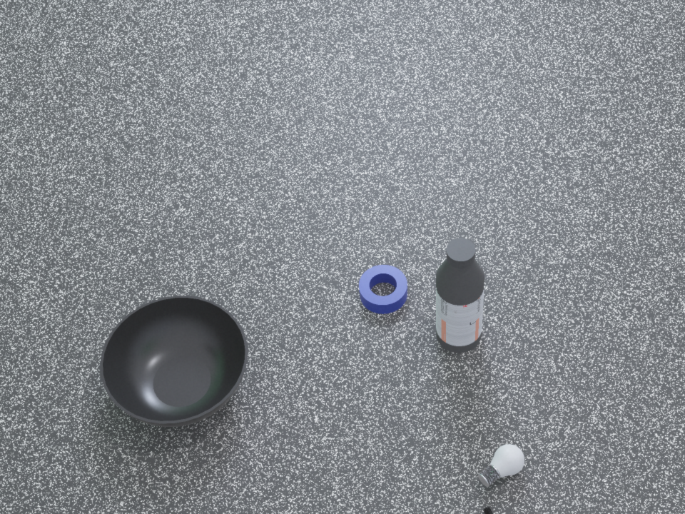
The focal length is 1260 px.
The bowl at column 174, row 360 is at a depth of 1.43 m.
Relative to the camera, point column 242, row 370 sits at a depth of 1.36 m.
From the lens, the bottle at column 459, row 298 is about 1.33 m away.
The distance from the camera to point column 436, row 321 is 1.41 m.
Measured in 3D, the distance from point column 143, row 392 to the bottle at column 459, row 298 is 0.37 m.
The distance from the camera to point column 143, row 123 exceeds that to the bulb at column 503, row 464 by 0.34 m.
